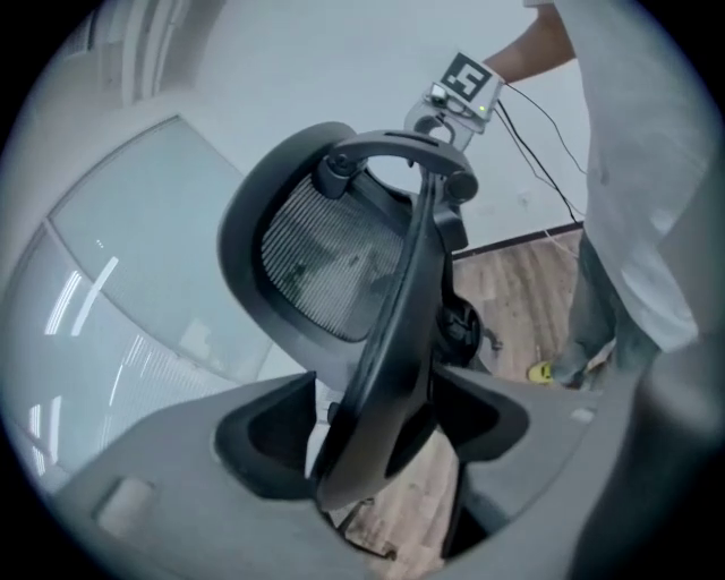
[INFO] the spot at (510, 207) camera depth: 856 mm.
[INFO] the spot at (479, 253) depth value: 1141 mm.
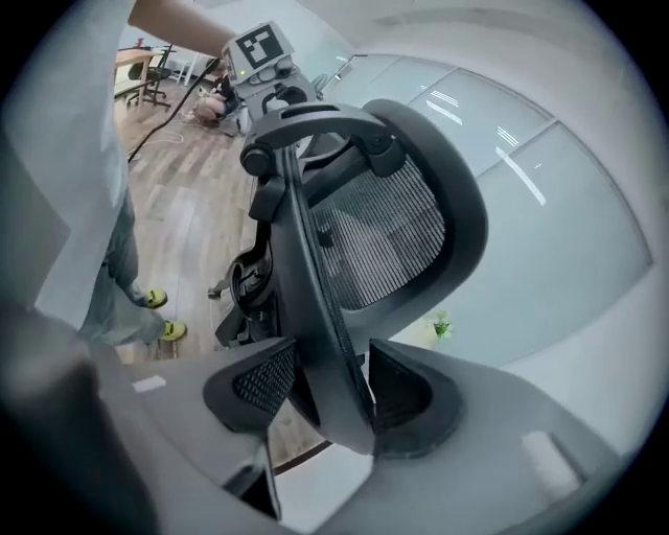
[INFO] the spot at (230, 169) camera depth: 1350 mm.
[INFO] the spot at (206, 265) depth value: 859 mm.
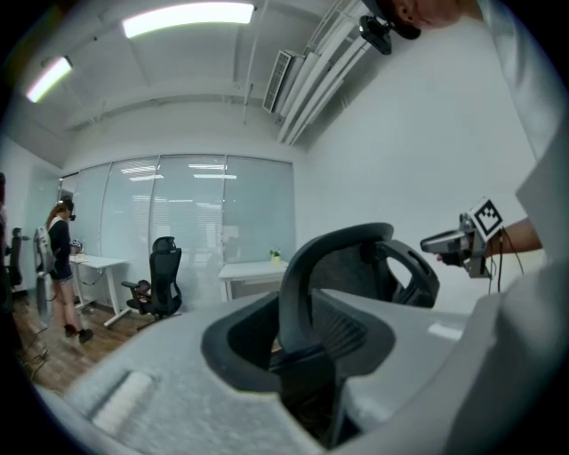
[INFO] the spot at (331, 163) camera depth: 1645 mm.
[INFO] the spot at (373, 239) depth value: 191 mm.
